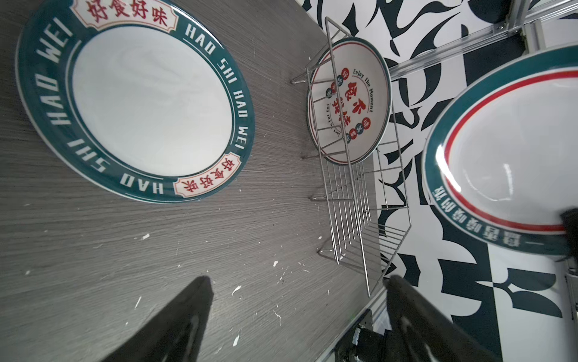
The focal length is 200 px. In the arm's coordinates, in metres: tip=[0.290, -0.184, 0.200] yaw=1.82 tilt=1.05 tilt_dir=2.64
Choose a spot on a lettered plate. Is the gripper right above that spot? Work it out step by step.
Lettered plate: pixel (135, 97)
Where the gripper would land: (294, 290)
Gap right in the picture: about -0.041 m
Gap up in the picture: about 0.144 m
Picture right, in the arm's axes = (cos(yaw), sin(yaw)) = (cos(1.82), sin(1.82)) = (-0.247, 0.969)
Picture up, in the arm's axes = (-sin(yaw), cos(yaw)) = (-0.969, -0.247)
Move = gap right * picture right + gap up * picture up = -0.041 * (-0.247, 0.969) + 0.144 * (-0.969, -0.247) = (-0.129, -0.075) m
New position = tip + move = (0.290, -0.184) + (-0.129, -0.075) = (0.161, -0.259) m
Length of the move = sqrt((-0.129)^2 + (-0.075)^2) = 0.149 m
Lined up (within 0.02 m)? 0.149 >= 0.02, so no
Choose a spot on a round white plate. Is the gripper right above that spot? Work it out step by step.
Round white plate: pixel (364, 80)
Where the gripper would land: (294, 290)
Gap right in the picture: about 0.221 m
Gap up in the picture: about 0.239 m
Picture right, in the arm's axes = (cos(yaw), sin(yaw)) = (cos(1.82), sin(1.82)) = (-0.247, 0.969)
Picture up, in the arm's axes = (-sin(yaw), cos(yaw)) = (-0.969, -0.247)
Move = gap right * picture right + gap up * picture up = 0.221 * (-0.247, 0.969) + 0.239 * (-0.969, -0.247) = (-0.286, 0.155) m
New position = tip + move = (0.290, -0.184) + (-0.286, 0.155) = (0.004, -0.029) m
Length of the move = sqrt((-0.286)^2 + 0.155^2) = 0.325 m
Lined up (within 0.02 m)? 0.325 >= 0.02, so no
